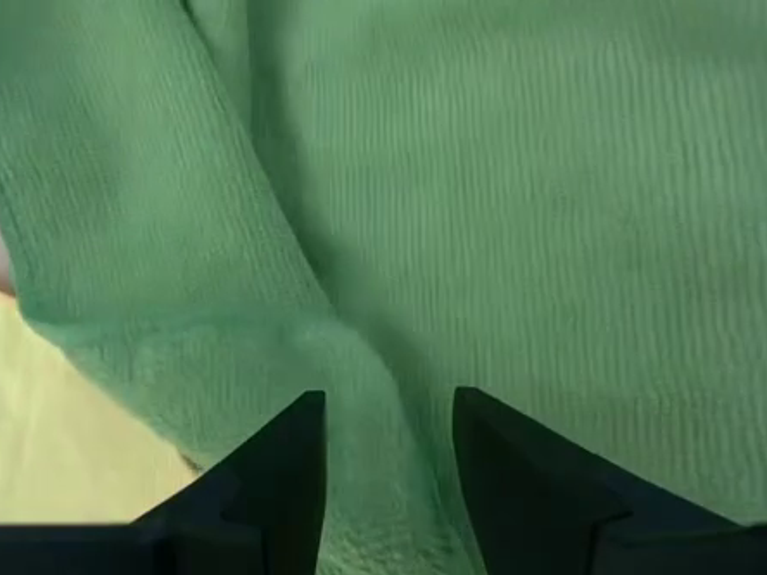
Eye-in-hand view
What's nearer the fingertips, the green towel at <382, 201> or the soft yellow microfiber towel at <6, 446>? Return JSON. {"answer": "green towel"}
